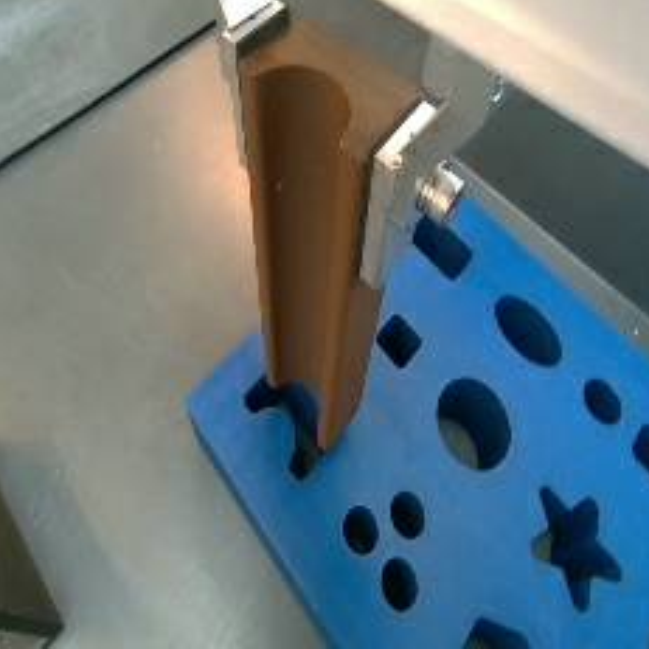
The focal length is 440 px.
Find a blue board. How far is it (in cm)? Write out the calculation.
Location: (495, 479)
Edges: (297, 592), (645, 359)
Span in the image = sqrt((645 - 297)**2 + (592 - 359)**2) = 419 px
Physical span ~ 24.0 cm
Distance from the camera = focal length * physical span / span in the image = 440 * 24.0 / 419 = 25.2 cm
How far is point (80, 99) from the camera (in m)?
0.423
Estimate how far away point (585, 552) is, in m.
0.237
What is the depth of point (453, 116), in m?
0.098
